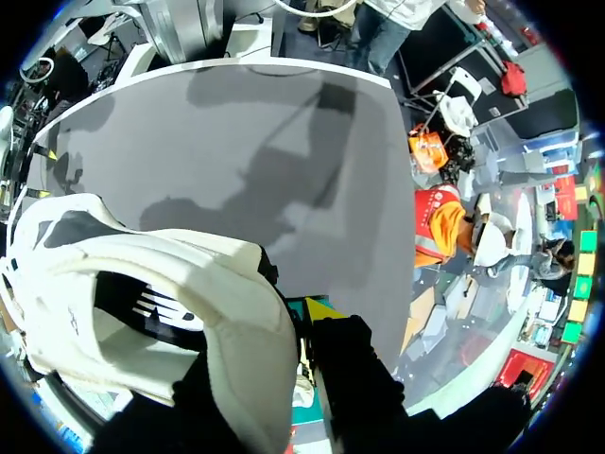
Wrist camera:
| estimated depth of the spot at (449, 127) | 101.1 centimeters |
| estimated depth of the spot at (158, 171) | 37.0 centimeters |
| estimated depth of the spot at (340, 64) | 121.9 centimeters |
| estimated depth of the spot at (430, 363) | 153.4 centimeters |
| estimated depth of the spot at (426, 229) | 81.6 centimeters |
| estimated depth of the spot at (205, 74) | 38.5 centimeters |
